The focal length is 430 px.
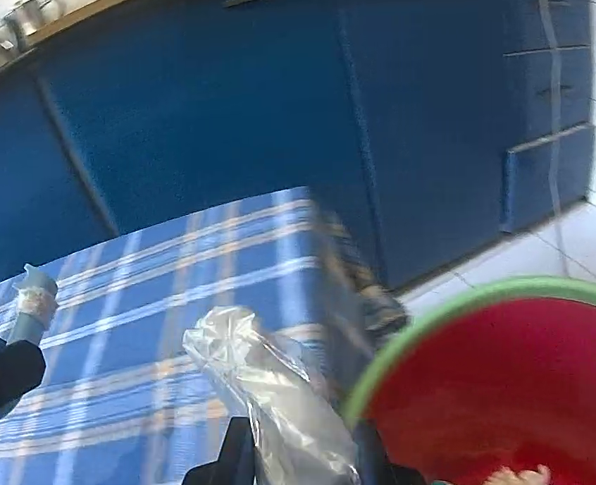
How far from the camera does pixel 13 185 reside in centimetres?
55.9

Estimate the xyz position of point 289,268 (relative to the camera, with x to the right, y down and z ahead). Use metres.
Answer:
(-0.006, 0.018, 0.301)

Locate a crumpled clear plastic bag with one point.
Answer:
(289, 419)

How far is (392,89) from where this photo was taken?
2.452 ft

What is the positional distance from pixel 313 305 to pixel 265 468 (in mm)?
173

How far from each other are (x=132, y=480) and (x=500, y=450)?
0.314m

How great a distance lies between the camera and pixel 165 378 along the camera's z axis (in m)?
0.246

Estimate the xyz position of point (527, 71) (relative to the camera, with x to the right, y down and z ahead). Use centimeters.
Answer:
(51.4, -41.6, 84.3)

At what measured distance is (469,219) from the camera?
987 millimetres

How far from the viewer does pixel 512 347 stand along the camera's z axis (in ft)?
0.894

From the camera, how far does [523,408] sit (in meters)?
0.295

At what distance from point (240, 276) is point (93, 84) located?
17.12 inches

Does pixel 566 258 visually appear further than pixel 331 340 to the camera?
Yes

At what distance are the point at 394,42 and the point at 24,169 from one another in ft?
2.101

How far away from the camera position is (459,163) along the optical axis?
2.923ft

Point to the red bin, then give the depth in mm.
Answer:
[556, 390], 272 mm

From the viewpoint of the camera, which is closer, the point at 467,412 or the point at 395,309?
the point at 467,412

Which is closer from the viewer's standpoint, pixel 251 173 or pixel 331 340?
pixel 331 340

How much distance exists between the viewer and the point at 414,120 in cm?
79.7
